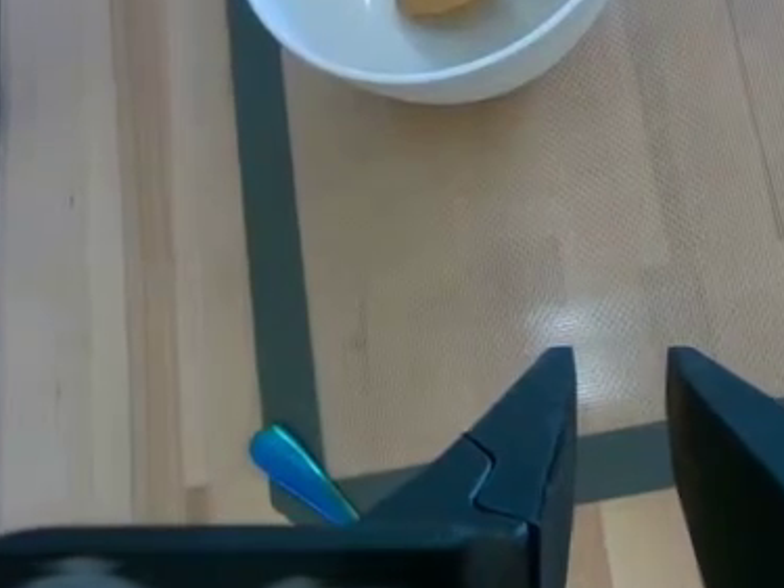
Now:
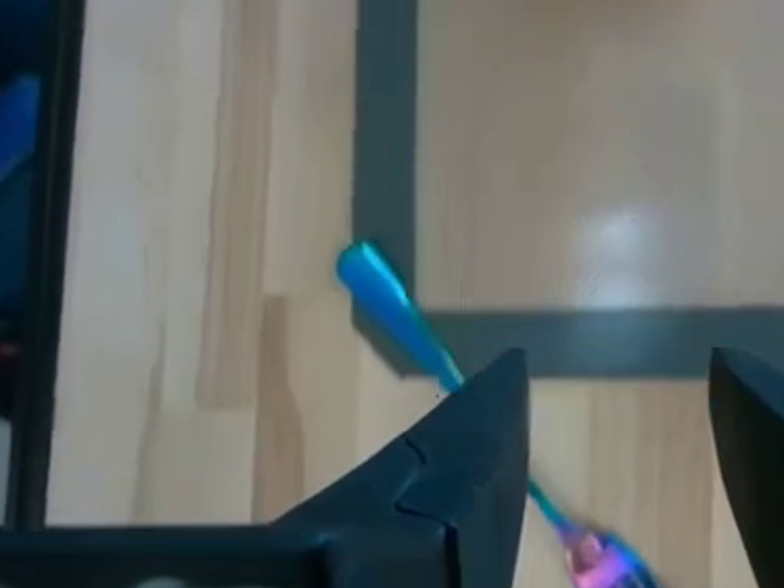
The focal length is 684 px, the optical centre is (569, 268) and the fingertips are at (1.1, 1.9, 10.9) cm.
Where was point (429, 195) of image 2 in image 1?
[328, 372]
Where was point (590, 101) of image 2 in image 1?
[456, 267]
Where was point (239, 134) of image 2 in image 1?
[148, 341]
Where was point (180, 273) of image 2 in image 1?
[104, 478]
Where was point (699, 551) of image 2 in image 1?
out of view
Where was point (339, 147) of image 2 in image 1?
[241, 340]
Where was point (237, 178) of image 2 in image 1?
[150, 382]
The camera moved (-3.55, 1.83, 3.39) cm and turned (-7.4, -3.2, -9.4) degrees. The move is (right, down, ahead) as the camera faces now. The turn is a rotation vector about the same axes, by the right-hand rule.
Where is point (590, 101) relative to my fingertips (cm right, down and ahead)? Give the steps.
Same point in image 1: (456, 267)
Lens distortion: small
Corrected for the turn = (456, 267) rotated by (7.4, 3.2, 9.4) degrees = (503, 163)
Disparity in x = 503 - 590 = -87 px
Pixels from centre = 503 - 569 = -66 px
Depth = (focal length * move right - pixels from centre * move ahead) / disparity = (684 * (-3.55) - (-66) * 3.39) / (-87) = (-2428.2 - (-223.74)) / (-87) = -2204.46 / (-87) = 25.3 cm
Right of the camera = (x - centre x) * depth / focal length = (590 - 569) * 25.3 / 684 = 0.8 cm
Down from the camera = (y - centre y) * depth / focal length = (101 - 268) * 25.3 / 684 = -6.2 cm
From the fingertips = (right, down, depth) - fingertips = (0.8, -6.2, 25.3) - (1.1, 1.9, 10.9) = (-0.3, -8.1, 14.4) cm
Between the fingers? no
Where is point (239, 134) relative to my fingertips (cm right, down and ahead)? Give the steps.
Same point in image 1: (148, 341)
Lens distortion: small
Corrected for the turn = (148, 341) rotated by (7.4, 3.2, 9.4) degrees = (200, 187)
Disparity in y = 187 - 134 = 53 px
Pixels from centre = 187 - 268 = -81 px
Depth = (focal length * move down - pixels from centre * move ahead) / disparity = (684 * 1.83 - (-81) * 3.39) / 53 = (1251.72 - (-274.59)) / 53 = 1526.31 / 53 = 28.8 cm
Right of the camera: about -14.0 cm
Down from the camera: about -5.7 cm
From the fingertips = (right, down, depth) - fingertips = (-14.0, -5.7, 28.8) - (1.1, 1.9, 10.9) = (-15.1, -7.6, 17.9) cm
Between the fingers? no
